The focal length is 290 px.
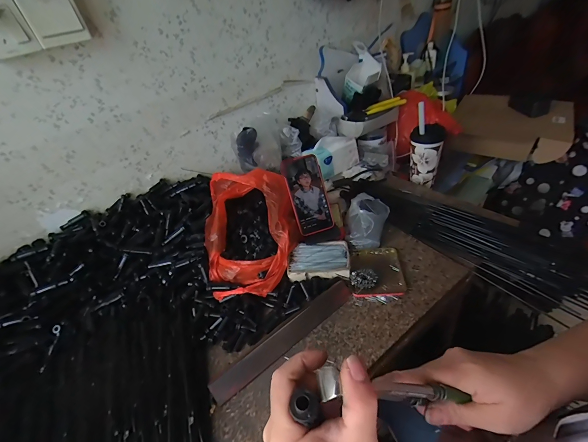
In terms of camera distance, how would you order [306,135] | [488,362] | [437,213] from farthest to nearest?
1. [306,135]
2. [437,213]
3. [488,362]

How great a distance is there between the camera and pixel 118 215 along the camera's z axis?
70.3cm

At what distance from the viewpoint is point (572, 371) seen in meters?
0.235

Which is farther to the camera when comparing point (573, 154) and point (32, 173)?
point (573, 154)

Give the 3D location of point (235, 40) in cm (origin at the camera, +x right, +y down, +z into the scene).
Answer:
(-15.3, -46.9, 74.3)

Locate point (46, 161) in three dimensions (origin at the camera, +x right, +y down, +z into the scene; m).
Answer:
(-0.545, -0.130, 0.628)

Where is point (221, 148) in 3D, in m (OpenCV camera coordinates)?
(-0.216, -0.216, 0.852)

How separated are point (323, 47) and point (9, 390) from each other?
1.074 meters

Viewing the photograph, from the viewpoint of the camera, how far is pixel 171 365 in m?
0.465

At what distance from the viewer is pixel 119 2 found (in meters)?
0.586

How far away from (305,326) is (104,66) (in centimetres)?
68.3

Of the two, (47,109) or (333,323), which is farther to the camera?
(47,109)

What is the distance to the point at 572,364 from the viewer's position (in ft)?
0.791

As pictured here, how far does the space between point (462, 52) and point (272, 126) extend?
88.0cm

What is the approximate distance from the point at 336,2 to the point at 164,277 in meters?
0.870

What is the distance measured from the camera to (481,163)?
3.543ft

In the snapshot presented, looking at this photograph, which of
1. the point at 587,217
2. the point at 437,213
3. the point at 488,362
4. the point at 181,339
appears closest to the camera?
the point at 488,362

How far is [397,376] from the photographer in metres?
0.239

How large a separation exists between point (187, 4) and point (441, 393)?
840mm

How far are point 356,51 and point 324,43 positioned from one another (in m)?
0.120

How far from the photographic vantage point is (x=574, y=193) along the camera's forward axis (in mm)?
1054

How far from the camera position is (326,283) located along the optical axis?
568 mm

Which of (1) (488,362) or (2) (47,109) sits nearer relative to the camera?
(1) (488,362)
